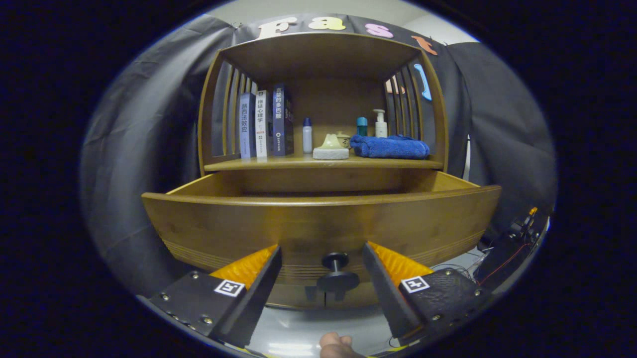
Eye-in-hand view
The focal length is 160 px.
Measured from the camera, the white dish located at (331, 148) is 12 in away.
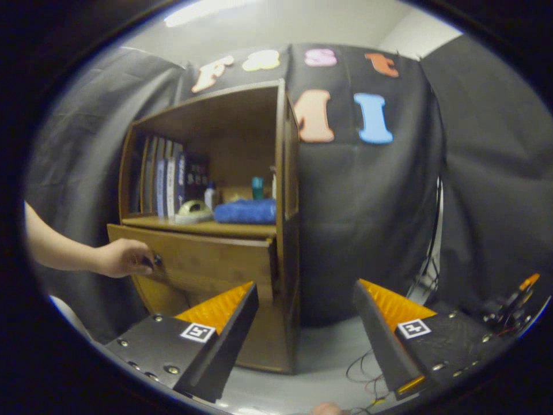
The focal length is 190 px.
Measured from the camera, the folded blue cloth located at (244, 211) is 19 in away.
